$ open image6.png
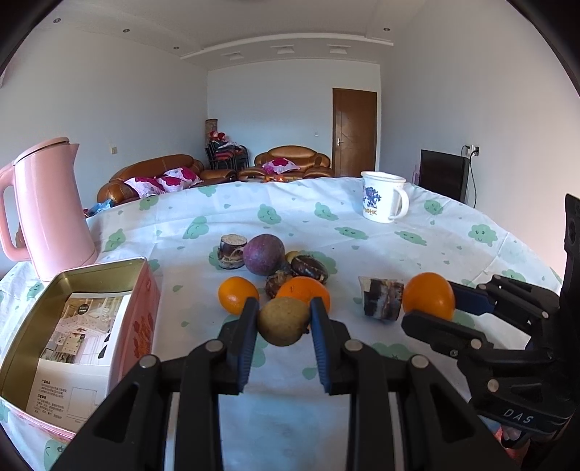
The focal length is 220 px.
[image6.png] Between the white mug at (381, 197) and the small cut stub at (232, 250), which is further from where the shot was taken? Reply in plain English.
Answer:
The more distant is the white mug.
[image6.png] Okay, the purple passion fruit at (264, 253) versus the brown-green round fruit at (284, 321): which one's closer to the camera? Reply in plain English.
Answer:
the brown-green round fruit
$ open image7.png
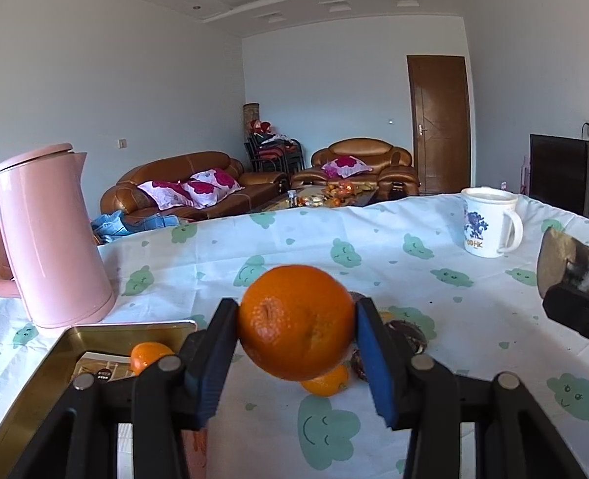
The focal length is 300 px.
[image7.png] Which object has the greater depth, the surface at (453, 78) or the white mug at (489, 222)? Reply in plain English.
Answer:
The surface at (453, 78) is deeper.
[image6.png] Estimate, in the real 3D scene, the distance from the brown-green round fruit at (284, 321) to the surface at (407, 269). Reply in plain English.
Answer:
~236 mm
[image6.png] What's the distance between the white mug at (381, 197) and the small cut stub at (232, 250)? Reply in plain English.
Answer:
310 mm or so.
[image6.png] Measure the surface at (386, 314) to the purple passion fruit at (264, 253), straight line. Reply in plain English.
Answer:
Looks like 140 mm.
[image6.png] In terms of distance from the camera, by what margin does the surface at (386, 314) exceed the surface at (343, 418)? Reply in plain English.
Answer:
The surface at (386, 314) sits 72 mm further back.
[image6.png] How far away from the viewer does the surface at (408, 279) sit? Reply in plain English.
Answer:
Looks like 250 mm.
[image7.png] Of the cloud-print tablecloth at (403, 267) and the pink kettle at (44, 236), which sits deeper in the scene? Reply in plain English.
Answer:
Looks like the cloud-print tablecloth.
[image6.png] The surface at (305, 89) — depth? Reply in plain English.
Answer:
3667 mm or so.
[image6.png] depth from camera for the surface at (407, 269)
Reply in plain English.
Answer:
It's 269 mm away.
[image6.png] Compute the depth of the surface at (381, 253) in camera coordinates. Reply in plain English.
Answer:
311 mm from the camera.
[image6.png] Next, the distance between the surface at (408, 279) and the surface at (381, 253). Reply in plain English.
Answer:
68 mm
